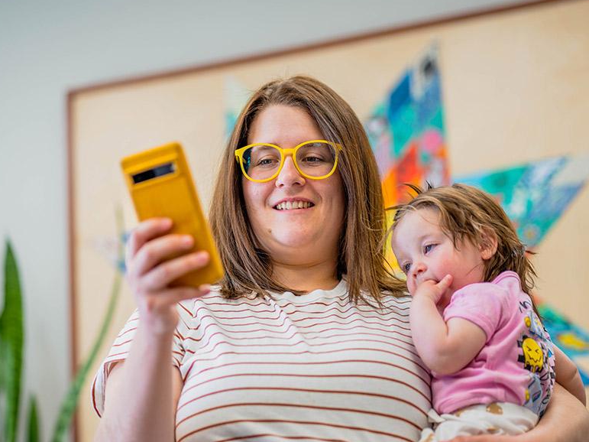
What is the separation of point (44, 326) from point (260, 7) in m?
1.44

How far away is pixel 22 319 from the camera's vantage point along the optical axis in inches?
102

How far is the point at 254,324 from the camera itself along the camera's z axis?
1210 millimetres

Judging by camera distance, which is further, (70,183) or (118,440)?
(70,183)

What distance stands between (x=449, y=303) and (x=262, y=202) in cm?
39

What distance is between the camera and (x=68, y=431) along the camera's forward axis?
255 centimetres

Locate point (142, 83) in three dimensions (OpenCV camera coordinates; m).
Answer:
(-0.58, -0.52, 2.76)

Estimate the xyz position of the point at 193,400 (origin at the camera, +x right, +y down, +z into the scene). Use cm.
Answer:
(-15, 27, 109)

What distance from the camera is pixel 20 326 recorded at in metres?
2.59

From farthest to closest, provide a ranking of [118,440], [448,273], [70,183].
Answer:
[70,183], [448,273], [118,440]

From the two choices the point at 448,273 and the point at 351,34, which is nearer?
the point at 448,273

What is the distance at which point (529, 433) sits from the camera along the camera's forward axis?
112 centimetres

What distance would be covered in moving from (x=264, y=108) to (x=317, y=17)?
1.35m

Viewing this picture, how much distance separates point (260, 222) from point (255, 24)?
155cm

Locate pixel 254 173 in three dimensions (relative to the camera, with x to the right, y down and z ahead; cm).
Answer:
(-7, -9, 137)

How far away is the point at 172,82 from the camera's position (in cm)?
272

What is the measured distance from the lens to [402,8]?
257 centimetres

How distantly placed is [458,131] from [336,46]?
0.54m

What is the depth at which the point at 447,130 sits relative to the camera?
2.39 meters

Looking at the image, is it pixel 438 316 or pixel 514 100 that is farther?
pixel 514 100

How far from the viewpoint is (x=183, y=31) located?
2.82 m

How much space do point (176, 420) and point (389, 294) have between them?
508 millimetres

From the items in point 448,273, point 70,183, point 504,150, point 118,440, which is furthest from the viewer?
point 70,183
